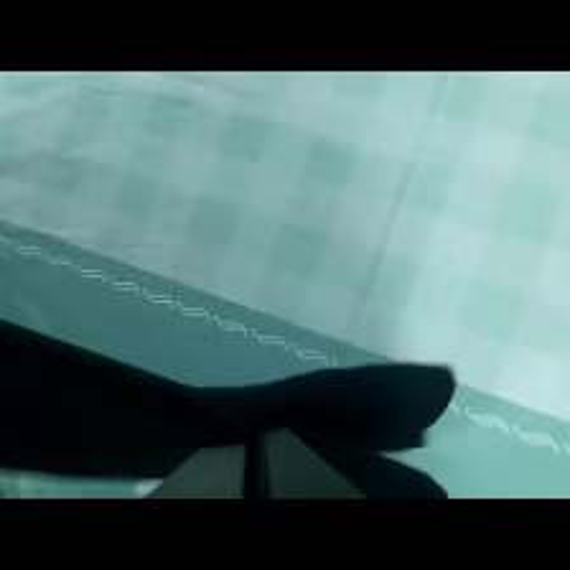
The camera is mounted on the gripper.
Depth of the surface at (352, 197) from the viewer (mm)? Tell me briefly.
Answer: About 493 millimeters.
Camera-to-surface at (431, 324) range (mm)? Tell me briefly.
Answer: Somewhere near 470 millimeters.
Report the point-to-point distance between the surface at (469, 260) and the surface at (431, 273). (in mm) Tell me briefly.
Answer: Estimated: 31 millimeters.
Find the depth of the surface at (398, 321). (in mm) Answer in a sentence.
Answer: It's 476 millimeters away.
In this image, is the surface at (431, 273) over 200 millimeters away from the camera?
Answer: yes
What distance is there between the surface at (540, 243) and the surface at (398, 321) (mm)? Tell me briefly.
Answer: Somewhere around 126 millimeters.
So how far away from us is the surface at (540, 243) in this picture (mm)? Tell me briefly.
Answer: 461 millimeters from the camera.
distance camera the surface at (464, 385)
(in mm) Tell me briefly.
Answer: Estimated at 455 millimeters.
